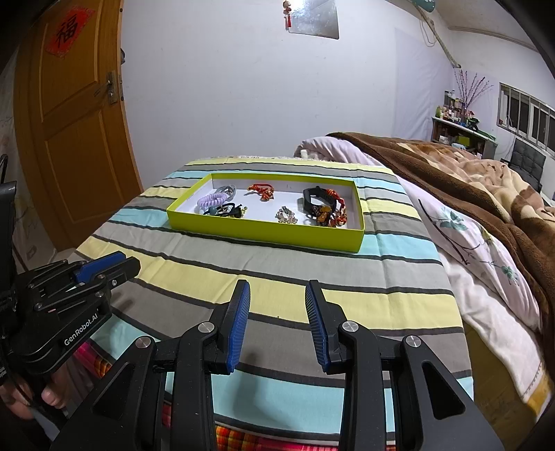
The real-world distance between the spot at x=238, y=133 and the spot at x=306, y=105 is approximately 0.516 m.
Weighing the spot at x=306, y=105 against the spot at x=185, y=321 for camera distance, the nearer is the spot at x=185, y=321.
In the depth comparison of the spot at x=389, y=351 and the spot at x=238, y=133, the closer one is the spot at x=389, y=351.
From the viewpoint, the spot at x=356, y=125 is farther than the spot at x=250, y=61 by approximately 0.450 m.
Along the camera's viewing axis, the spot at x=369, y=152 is 0.662 m out.
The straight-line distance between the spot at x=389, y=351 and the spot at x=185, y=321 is 0.179 m.
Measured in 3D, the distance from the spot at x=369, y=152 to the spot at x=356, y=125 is 1.060 m.
